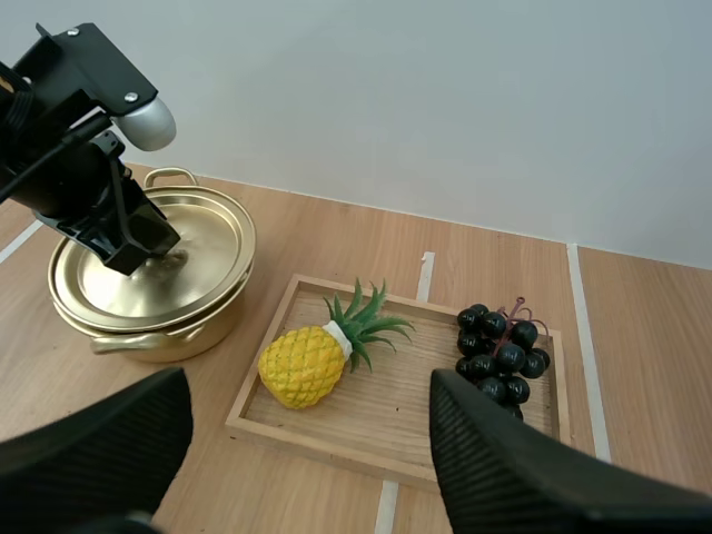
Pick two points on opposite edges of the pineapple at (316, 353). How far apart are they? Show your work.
True size ≈ 10.6 cm
Endpoints: (266, 386), (377, 316)
Size in pixels = √((377 − 266)² + (386 − 316)²) = 131 px
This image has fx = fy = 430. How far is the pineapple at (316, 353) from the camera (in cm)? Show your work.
Depth = focal length × true size / size in pixels = 430 × 10.6 / 131 = 34.8 cm
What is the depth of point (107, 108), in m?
0.236
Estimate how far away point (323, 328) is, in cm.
35.3
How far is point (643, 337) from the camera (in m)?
0.426
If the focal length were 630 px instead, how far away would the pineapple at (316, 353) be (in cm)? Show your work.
Depth = focal length × true size / size in pixels = 630 × 10.6 / 131 = 51.0 cm
